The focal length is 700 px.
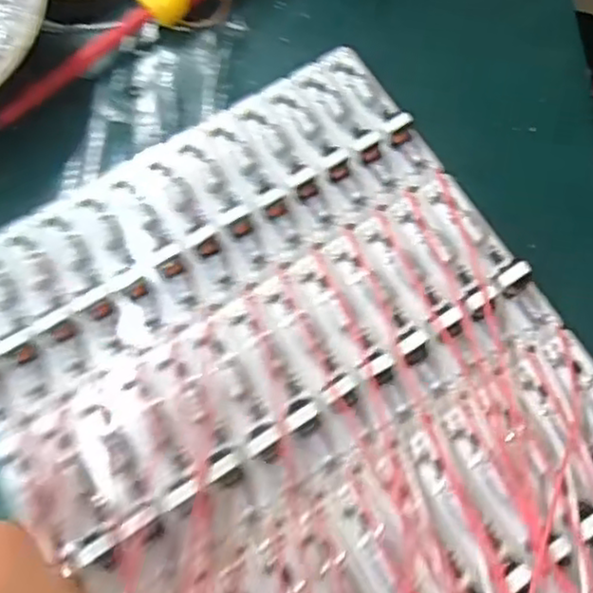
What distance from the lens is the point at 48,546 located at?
25.3 cm

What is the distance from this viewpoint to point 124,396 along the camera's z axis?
10.44 inches

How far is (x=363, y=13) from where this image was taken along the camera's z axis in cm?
30.7

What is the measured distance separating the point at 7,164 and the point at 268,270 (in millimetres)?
122

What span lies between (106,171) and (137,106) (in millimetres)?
35

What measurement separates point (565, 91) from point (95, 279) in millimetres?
209

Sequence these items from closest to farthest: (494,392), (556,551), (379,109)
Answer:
(556,551)
(494,392)
(379,109)

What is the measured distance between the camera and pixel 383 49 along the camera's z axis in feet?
0.99

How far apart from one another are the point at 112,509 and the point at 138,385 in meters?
0.04

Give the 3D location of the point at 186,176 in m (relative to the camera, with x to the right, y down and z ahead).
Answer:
(-0.045, -0.052, 0.286)

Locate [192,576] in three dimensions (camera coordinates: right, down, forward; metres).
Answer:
(-0.032, 0.086, 0.249)

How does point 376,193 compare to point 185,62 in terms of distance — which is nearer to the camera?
point 376,193

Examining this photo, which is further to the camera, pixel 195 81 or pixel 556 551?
pixel 195 81

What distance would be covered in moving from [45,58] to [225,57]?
81 millimetres

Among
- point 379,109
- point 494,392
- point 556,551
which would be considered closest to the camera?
point 556,551

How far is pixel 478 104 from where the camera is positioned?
0.29 meters

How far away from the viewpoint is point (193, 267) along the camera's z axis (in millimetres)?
274

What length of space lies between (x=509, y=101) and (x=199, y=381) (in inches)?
6.76

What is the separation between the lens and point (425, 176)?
0.28 m

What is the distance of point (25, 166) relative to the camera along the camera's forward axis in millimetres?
296

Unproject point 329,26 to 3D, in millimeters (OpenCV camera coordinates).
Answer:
(15, -127, 305)

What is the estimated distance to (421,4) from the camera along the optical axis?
1.010ft

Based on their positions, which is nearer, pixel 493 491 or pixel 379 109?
pixel 493 491
